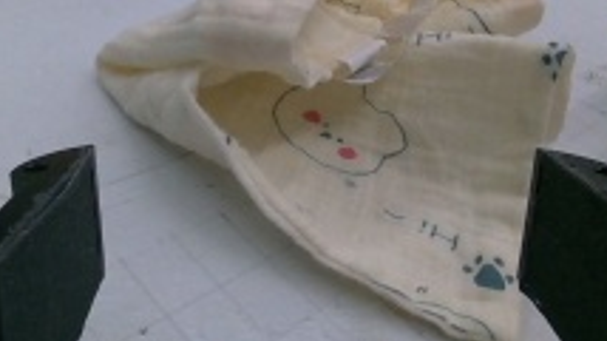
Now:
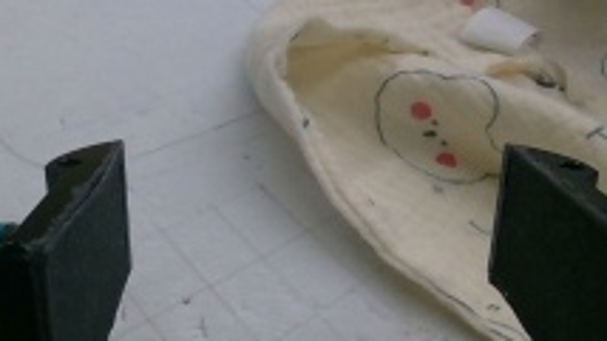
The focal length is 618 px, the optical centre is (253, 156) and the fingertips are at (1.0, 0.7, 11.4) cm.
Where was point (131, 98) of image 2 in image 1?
[99, 128]
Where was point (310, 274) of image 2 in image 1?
[267, 301]
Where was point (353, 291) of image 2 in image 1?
[309, 318]
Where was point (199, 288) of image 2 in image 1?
[157, 318]
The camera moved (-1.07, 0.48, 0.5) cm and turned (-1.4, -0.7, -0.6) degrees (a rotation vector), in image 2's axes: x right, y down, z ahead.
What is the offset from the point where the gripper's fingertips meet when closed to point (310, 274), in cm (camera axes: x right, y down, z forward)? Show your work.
In image 1: (267, 301)
Lens distortion: small
With the camera's turn undone = (267, 301) rotated by (1.4, 0.7, 0.6) degrees = (273, 285)
Disparity in x = 273 - 310 = -37 px
Pixels from centre = 273 - 253 = 20 px
Depth = (focal length * move right - pixels from centre * move ahead) / disparity = (618 * (-1.07) - 20 * 0.5) / (-37) = (-661.26 - 10) / (-37) = -671.26 / (-37) = 18.1 cm
Right of the camera = (x - centre x) * depth / focal length = (310 - 253) * 18.1 / 618 = 1.7 cm
Down from the camera = (y - centre y) * depth / focal length = (274 - 156) * 18.1 / 618 = 3.5 cm
From the fingertips = (right, down, depth) - fingertips = (1.7, 3.5, 18.1) - (1.0, 0.7, 11.4) = (0.7, 2.8, 6.7) cm
Between the fingers? no
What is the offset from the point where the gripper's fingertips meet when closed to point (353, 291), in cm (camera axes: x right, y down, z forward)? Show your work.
In image 1: (309, 318)
Lens distortion: small
With the camera's turn undone = (309, 318) rotated by (1.4, 0.7, 0.6) degrees = (315, 303)
Disparity in x = 315 - 353 = -38 px
Pixels from centre = 315 - 253 = 62 px
Depth = (focal length * move right - pixels from centre * move ahead) / disparity = (618 * (-1.07) - 62 * 0.5) / (-38) = (-661.26 - 31) / (-38) = -692.26 / (-38) = 18.2 cm
Right of the camera = (x - centre x) * depth / focal length = (353 - 253) * 18.2 / 618 = 2.9 cm
Down from the camera = (y - centre y) * depth / focal length = (291 - 156) * 18.2 / 618 = 4.0 cm
From the fingertips = (right, down, depth) - fingertips = (2.9, 4.0, 18.2) - (1.0, 0.7, 11.4) = (1.9, 3.3, 6.8) cm
Between the fingers? no
